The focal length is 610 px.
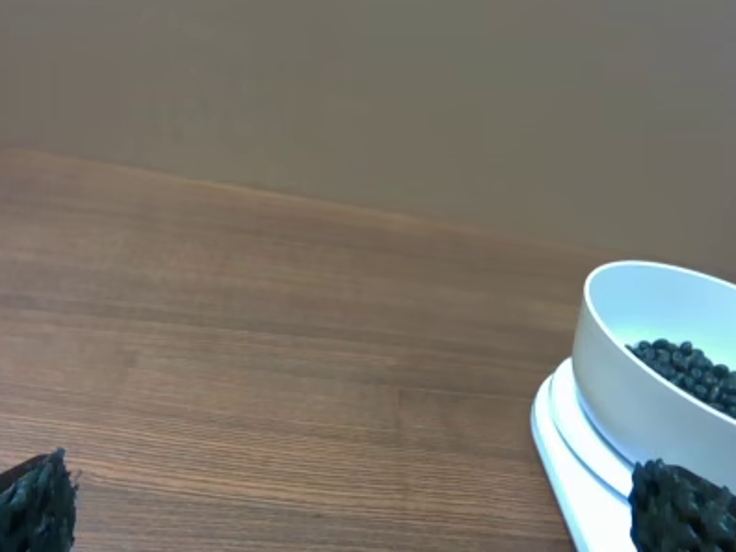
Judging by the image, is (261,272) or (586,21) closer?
(261,272)

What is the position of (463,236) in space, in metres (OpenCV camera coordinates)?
(0.097, -0.039, 0.613)

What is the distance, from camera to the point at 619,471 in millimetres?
306

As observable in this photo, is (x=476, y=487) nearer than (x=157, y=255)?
Yes

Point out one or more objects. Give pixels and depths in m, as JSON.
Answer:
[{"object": "scale", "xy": [590, 484], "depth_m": 0.314}]

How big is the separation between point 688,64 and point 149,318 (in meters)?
0.528

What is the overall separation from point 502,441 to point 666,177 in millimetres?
398

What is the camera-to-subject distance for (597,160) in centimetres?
61.0

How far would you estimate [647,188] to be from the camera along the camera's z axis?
627 millimetres

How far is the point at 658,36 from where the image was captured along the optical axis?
1.808 ft

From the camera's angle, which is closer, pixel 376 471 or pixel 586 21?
pixel 376 471

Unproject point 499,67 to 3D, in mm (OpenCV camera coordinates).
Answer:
(122, -193, 561)

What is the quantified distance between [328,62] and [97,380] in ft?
1.158

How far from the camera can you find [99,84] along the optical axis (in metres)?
0.555

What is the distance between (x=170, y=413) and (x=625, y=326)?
0.285m

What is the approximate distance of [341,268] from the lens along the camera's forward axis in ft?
1.654

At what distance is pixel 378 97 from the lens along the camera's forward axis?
57.1 centimetres

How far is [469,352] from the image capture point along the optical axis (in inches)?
17.33
